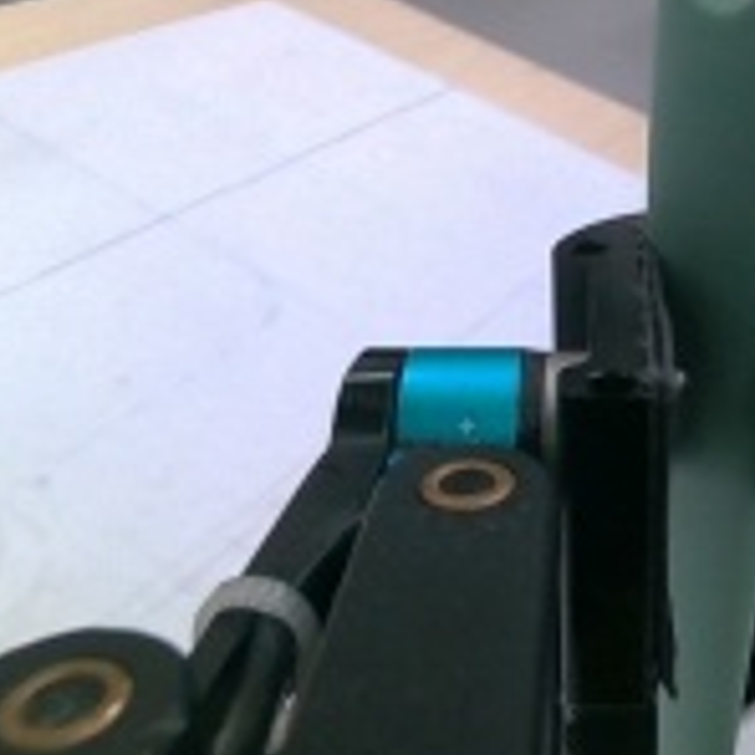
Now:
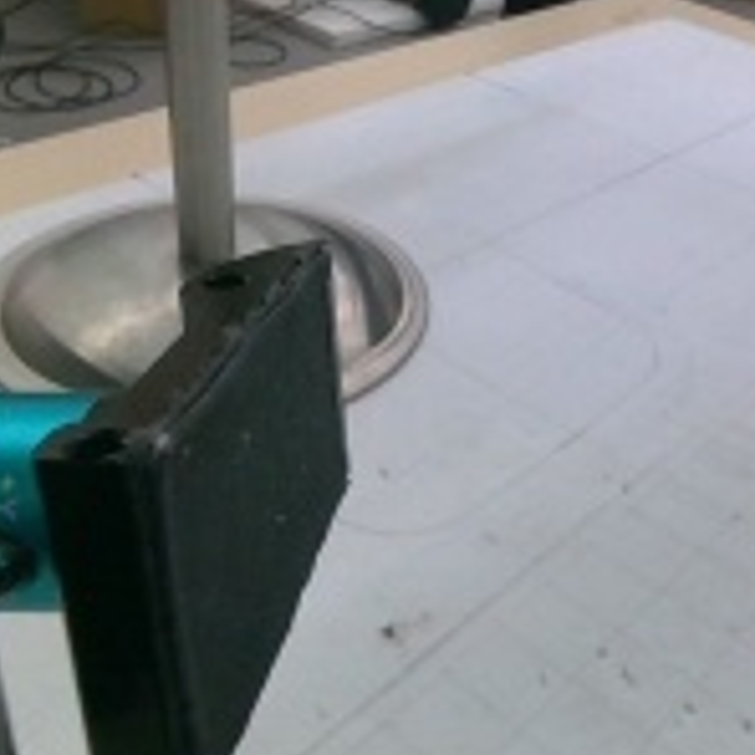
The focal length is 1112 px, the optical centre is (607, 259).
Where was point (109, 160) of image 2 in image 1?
out of view
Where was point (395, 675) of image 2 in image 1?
out of view
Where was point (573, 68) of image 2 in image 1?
[96, 78]
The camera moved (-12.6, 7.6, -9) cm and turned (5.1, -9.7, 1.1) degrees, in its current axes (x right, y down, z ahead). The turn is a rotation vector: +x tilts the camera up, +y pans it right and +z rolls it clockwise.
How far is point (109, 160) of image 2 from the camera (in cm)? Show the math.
Match in image 1: out of view, so can't triangulate
Depth by eye ≈ 46.4 cm
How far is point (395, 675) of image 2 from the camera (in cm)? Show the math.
Match in image 1: out of view, so can't triangulate
Depth by eye ≈ 26.1 cm
